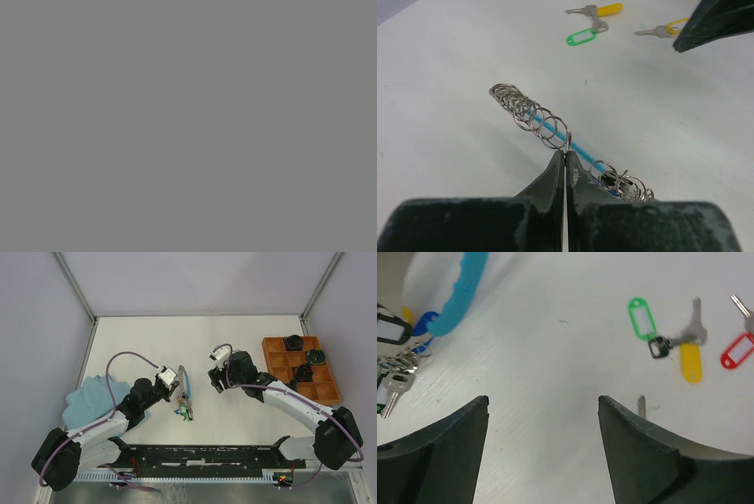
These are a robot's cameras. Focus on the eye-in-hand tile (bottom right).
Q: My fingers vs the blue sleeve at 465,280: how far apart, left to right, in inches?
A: In the left-right direction, the blue sleeve at 465,280 is displaced from the claw by 3 inches left.
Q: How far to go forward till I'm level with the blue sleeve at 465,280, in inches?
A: The gripper's remaining advance to be level with the blue sleeve at 465,280 is 6 inches.
